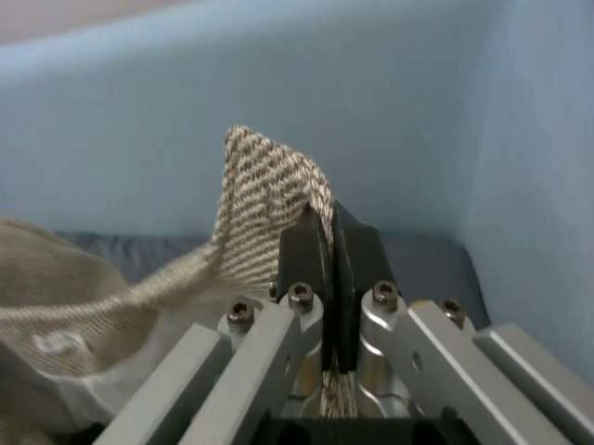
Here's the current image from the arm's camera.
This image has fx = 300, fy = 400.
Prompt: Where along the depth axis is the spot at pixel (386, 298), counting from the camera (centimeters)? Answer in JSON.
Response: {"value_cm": 8.8}

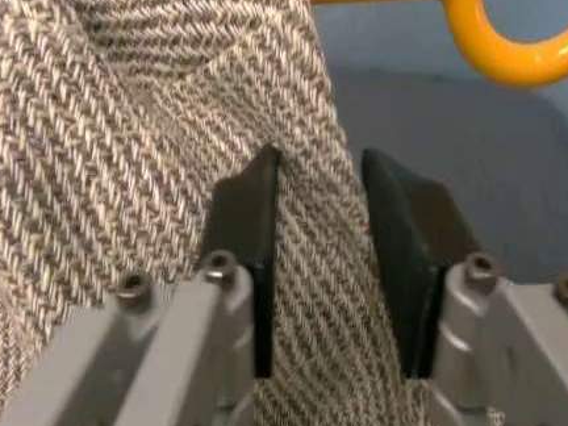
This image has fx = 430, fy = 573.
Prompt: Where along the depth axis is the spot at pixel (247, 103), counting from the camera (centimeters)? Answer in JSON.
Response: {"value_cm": 13.6}

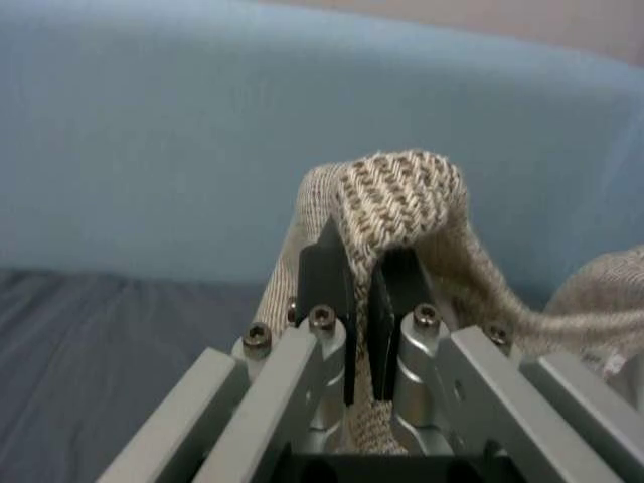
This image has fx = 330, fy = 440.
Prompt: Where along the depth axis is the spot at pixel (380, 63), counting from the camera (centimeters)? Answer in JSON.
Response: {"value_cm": 54.0}

